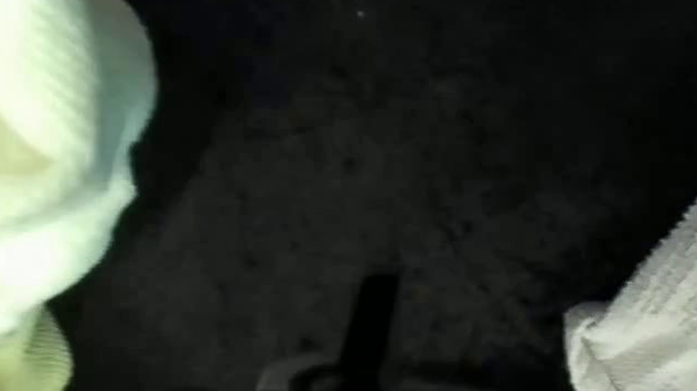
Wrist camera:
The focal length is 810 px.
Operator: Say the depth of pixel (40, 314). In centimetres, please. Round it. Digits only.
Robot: 28
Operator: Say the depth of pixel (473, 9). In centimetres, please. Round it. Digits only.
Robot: 23
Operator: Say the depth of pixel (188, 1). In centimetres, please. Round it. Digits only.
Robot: 25
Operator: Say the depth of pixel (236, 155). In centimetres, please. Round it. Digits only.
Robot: 26
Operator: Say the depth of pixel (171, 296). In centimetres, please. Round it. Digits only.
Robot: 29
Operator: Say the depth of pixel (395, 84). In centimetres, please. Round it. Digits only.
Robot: 25
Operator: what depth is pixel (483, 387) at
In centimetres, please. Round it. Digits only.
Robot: 29
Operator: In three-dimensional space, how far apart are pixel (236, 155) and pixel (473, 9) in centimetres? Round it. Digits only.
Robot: 9
